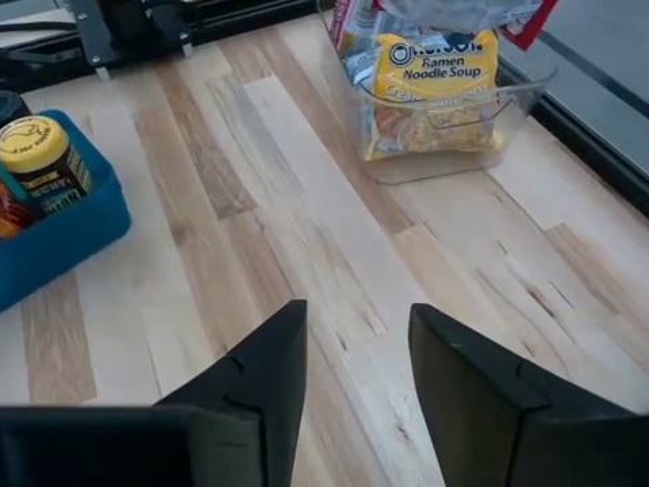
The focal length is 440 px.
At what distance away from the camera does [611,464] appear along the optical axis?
4.3 cm

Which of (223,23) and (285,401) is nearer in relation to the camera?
(285,401)

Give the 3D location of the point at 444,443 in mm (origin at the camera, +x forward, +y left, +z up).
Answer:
(83, -23, -38)

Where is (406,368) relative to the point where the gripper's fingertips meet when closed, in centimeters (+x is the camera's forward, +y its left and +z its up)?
(22.0, -5.2, -7.5)

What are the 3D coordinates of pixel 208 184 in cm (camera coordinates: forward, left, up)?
(43.5, 11.5, 5.8)

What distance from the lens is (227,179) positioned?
43.9 centimetres

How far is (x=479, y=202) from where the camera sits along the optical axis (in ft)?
1.38

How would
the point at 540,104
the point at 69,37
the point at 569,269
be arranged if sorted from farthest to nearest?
the point at 69,37 → the point at 540,104 → the point at 569,269

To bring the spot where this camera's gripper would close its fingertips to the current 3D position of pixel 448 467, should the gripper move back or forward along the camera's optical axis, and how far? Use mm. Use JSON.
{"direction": "back", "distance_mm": 27}

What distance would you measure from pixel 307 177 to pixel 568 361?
0.906 feet

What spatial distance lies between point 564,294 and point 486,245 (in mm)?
74

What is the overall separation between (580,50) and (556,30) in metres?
0.20

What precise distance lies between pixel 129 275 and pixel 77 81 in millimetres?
305

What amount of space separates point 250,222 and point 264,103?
0.17 metres

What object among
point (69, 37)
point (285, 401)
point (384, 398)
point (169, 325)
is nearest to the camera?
point (285, 401)

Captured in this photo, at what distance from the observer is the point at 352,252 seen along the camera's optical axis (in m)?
0.39

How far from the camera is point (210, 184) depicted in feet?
1.43

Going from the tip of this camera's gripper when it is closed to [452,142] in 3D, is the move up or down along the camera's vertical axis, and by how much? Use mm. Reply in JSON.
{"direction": "up", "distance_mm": 109}

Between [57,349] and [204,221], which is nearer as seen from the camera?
[57,349]

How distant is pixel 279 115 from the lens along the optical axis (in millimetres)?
493

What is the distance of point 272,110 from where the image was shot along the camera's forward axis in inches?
19.61

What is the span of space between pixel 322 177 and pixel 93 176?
0.678ft

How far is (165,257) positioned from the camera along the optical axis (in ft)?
1.27

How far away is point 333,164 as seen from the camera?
449 mm

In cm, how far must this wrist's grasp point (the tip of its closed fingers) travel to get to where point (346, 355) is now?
23.6

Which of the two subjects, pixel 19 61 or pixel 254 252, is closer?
pixel 254 252

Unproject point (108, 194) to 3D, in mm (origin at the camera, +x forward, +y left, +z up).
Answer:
(354, 176, 40)
